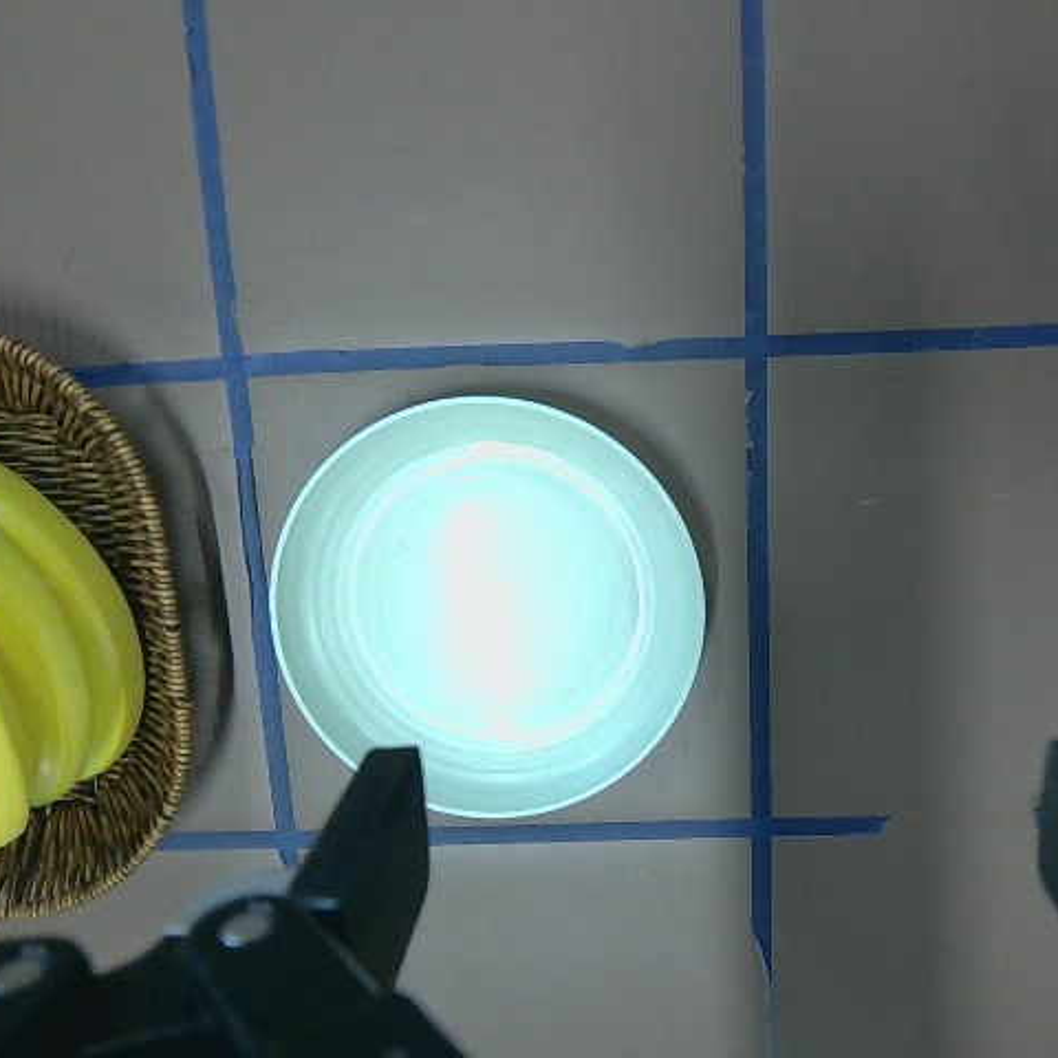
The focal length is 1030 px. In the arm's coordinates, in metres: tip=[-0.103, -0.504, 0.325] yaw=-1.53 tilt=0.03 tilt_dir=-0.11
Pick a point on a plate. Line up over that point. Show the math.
Plate: at (490, 583)
Spot straight below the gripper: (695, 488)
Error right in the image ≈ -0.096 m
Error up in the image ≈ -0.043 m
Image right, in the arm's axes = (cos(yaw), sin(yaw)) = (cos(-1.53), sin(-1.53)) = (0.041, -0.999)
Image up, in the arm's axes = (-sin(yaw), cos(yaw)) = (0.999, 0.041)
Move = error right × image right + error up × image up = -0.096 × (0.041, -0.999) + (-0.043) × (0.999, 0.041) = (-0.047, 0.094) m
Goal = tip + move = (-0.103, -0.504) + (-0.047, 0.094) = (-0.150, -0.410) m
Length of the move = √((-0.047)² + 0.094²) = 0.105 m
Lined up before moving (within 0.02 m)? 0.105 ≥ 0.02, so no
